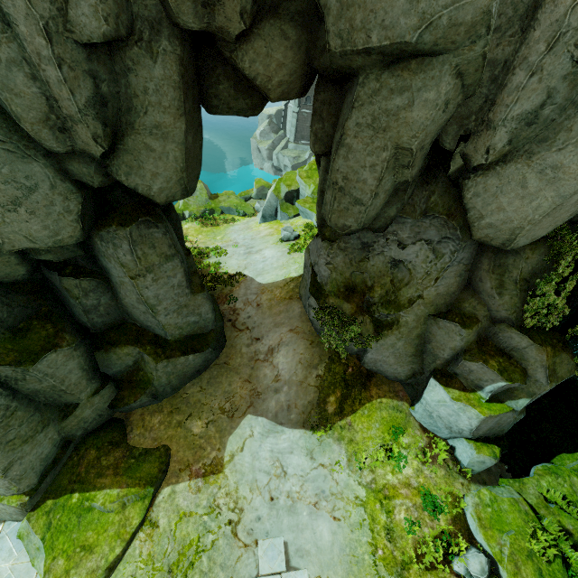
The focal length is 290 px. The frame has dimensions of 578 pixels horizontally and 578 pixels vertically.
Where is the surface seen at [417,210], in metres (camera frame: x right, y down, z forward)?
(3.65, -2.22, 8.20)

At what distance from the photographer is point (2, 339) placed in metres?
8.20

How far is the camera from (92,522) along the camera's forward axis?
8.92 metres

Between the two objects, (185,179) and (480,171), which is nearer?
(480,171)

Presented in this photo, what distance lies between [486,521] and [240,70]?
13973 mm

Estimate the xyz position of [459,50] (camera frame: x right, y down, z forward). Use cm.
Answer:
(279, -391, 473)

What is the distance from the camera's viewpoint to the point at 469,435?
31.2ft

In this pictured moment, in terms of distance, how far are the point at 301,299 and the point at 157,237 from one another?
5.88 metres

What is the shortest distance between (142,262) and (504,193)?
1008 centimetres

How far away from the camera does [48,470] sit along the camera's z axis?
9.52m

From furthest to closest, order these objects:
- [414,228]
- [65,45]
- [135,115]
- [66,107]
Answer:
[414,228]
[135,115]
[66,107]
[65,45]

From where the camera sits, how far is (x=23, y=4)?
14.1 ft

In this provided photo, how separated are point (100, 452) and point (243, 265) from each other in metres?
10.6

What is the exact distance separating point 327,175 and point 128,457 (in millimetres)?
11594

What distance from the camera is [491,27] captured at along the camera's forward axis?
14.6 feet

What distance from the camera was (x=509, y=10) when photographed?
4.95m

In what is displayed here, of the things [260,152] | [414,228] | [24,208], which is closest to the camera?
[24,208]

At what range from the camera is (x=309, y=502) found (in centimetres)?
981

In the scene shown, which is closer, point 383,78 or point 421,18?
point 421,18

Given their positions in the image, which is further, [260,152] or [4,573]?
[260,152]

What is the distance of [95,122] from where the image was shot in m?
5.85

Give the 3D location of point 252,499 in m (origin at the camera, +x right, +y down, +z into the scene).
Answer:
(-1.23, 7.08, 9.70)

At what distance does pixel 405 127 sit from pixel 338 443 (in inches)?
402
